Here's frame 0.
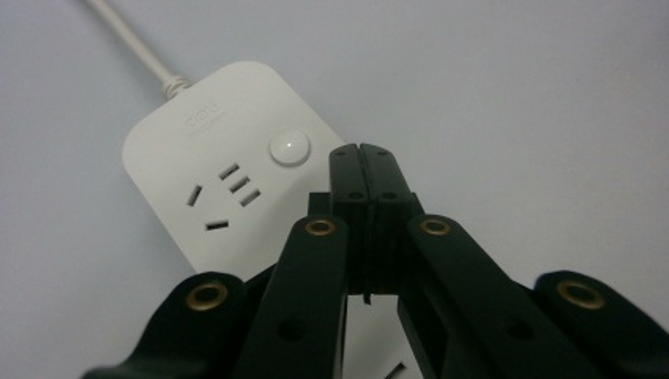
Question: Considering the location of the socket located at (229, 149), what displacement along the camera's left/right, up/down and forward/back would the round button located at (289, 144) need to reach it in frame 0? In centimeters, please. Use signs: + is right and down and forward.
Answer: -2.2, 0.2, 0.1

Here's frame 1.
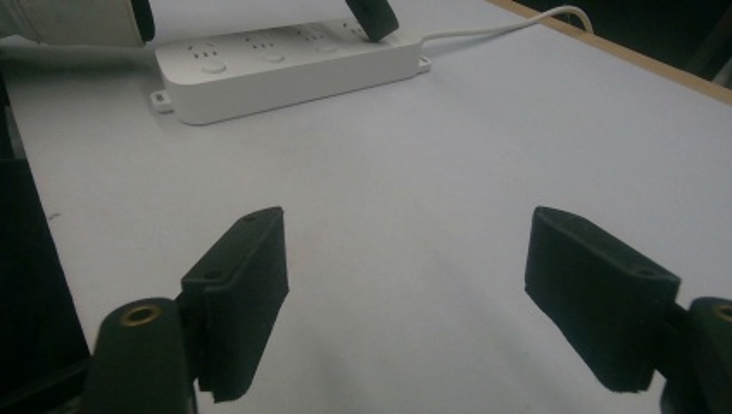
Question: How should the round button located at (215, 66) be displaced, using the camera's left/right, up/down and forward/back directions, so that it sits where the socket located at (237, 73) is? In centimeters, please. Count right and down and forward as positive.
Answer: 1.6, 0.6, -0.2

